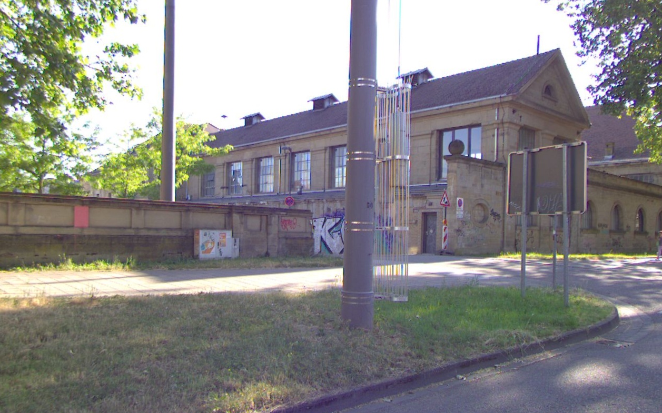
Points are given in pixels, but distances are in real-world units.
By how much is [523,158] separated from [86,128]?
16937mm

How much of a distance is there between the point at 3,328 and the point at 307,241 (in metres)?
12.8

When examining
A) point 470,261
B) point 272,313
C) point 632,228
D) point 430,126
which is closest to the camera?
point 272,313

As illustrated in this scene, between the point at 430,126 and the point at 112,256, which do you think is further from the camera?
the point at 430,126

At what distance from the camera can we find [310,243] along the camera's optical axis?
18.3m

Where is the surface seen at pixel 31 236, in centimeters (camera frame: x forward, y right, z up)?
(1193, -716, -68)

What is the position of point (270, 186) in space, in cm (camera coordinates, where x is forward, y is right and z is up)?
(4244, -496, 155)

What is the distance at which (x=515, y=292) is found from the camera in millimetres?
10176

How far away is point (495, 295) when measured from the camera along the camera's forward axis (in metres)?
9.90

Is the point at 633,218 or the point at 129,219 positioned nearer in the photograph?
the point at 129,219

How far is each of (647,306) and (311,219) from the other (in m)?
10.4

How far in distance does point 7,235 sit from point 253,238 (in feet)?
23.3

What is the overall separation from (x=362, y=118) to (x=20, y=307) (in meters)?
5.30

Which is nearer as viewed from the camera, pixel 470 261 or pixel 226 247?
pixel 226 247

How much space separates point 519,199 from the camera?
10671 millimetres

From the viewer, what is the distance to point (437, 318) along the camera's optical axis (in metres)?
7.50

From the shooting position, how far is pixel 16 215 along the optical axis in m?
11.7

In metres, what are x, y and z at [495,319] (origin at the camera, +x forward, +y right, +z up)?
(7.60, 2.32, -1.55)

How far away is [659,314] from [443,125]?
21547 mm

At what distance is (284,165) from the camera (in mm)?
40666

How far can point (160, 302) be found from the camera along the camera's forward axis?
7.88 meters

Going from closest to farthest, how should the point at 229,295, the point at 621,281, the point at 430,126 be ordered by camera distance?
1. the point at 229,295
2. the point at 621,281
3. the point at 430,126

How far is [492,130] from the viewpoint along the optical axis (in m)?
28.6
